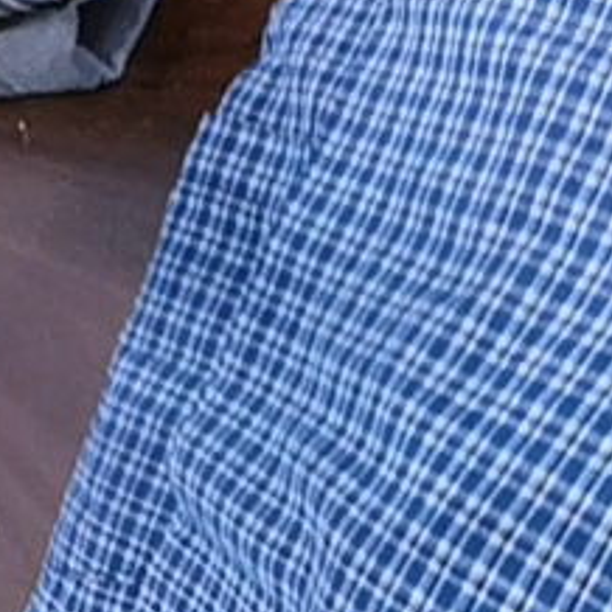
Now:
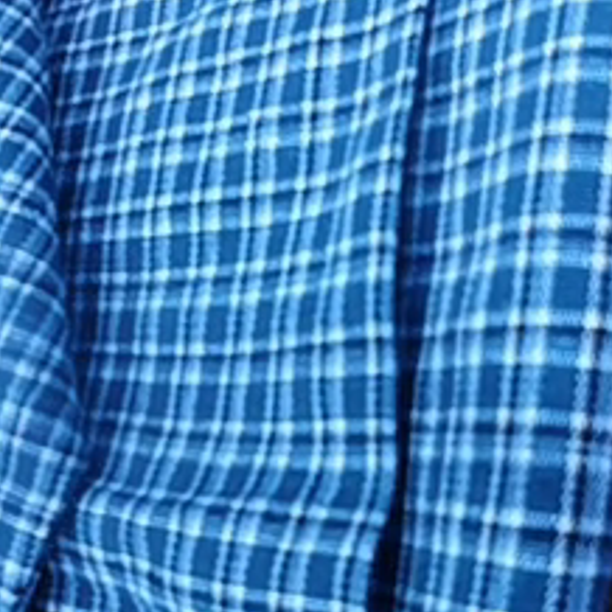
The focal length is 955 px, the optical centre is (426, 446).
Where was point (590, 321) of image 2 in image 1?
out of view
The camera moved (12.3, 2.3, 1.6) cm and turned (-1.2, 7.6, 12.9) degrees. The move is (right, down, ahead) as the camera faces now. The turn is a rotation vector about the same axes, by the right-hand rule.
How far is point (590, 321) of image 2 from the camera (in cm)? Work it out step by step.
Same point in image 1: out of view, so can't triangulate
Depth by eye ≈ 8.5 cm
